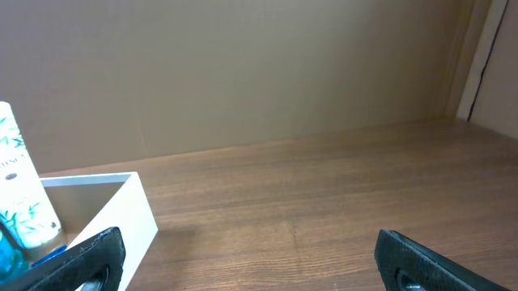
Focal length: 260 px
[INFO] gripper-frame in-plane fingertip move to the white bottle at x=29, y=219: 29.3 centimeters to the left, 15.5 centimeters down
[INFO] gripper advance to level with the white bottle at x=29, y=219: 19.0 centimeters
